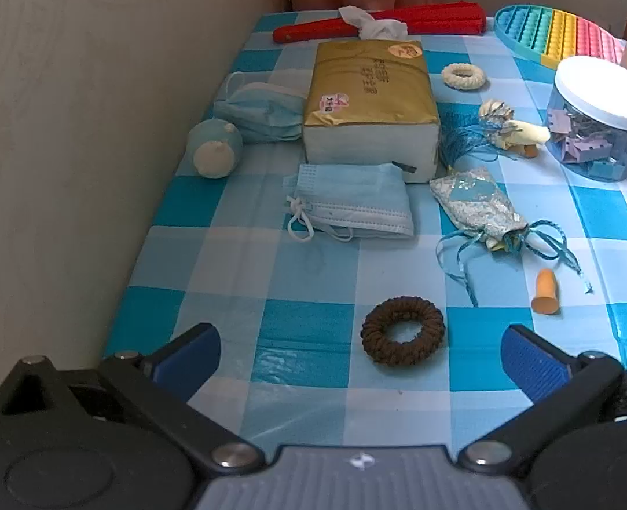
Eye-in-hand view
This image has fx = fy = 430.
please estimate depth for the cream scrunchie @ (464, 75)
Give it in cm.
40.9 centimeters
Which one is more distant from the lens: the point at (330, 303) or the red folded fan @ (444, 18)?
The red folded fan @ (444, 18)
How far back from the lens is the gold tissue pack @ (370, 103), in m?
0.291 meters
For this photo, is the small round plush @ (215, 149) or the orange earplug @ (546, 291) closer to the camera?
The orange earplug
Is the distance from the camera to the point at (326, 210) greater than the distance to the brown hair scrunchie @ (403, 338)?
Yes
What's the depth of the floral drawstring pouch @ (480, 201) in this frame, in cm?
27.5 centimeters
